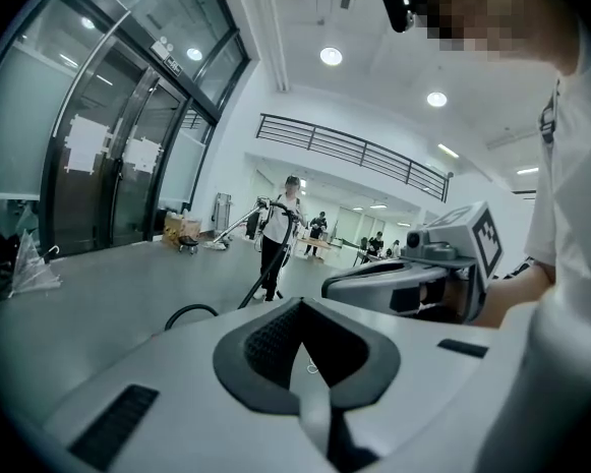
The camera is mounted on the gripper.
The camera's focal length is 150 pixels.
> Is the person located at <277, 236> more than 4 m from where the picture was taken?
no
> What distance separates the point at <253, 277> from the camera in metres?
2.49 m
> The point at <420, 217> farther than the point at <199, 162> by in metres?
1.38 m
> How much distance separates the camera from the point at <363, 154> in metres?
3.81 m
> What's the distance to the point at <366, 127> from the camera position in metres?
3.77 m
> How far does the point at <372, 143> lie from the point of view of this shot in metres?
3.75 m
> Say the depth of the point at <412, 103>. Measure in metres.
2.91 m
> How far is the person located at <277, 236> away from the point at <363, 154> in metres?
3.72 m
